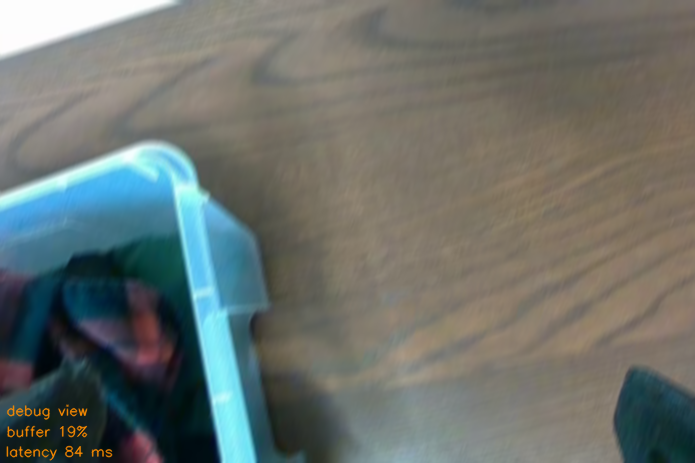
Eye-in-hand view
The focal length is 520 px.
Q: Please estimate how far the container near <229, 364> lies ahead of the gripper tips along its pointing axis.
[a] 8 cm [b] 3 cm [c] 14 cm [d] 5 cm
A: [c]
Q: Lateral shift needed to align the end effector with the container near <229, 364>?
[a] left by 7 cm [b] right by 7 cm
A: [a]
